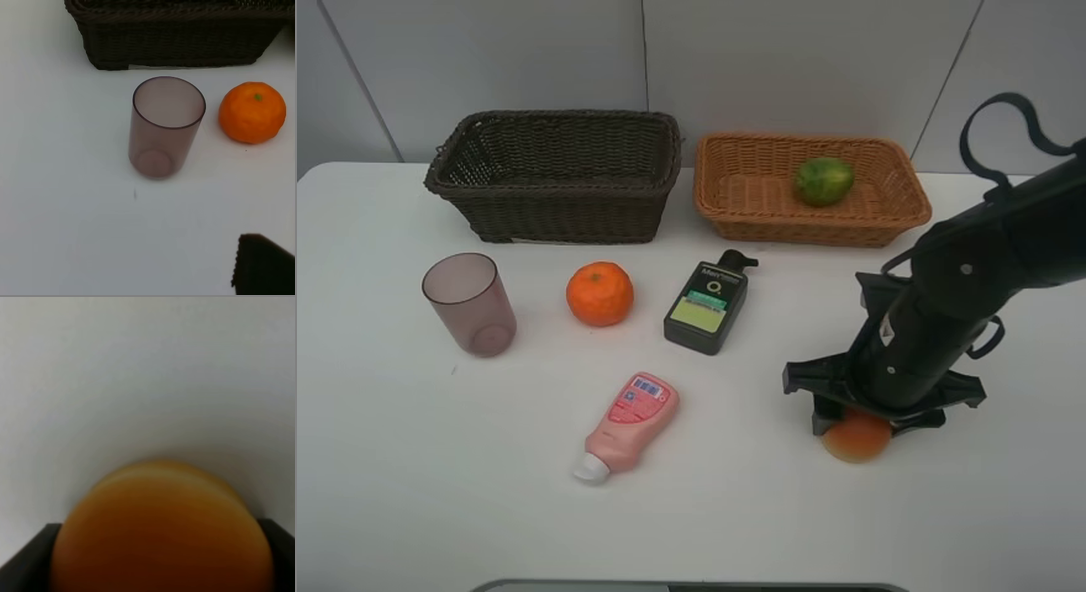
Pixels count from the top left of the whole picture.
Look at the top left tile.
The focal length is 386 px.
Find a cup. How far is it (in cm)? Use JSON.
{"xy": [163, 127], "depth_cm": 35.3}
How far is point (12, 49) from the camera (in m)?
0.553
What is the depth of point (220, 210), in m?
0.409
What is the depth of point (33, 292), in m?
0.362
